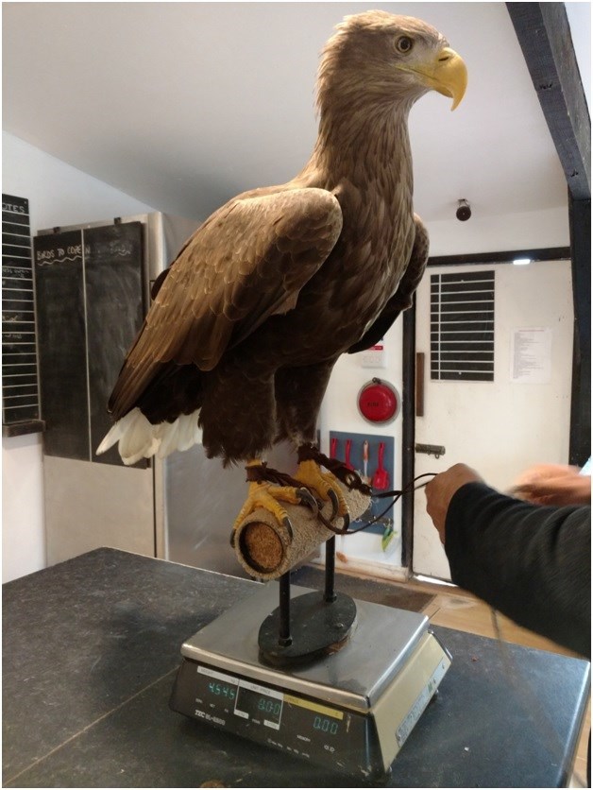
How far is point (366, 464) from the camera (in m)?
2.75
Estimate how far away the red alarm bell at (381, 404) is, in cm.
269.3
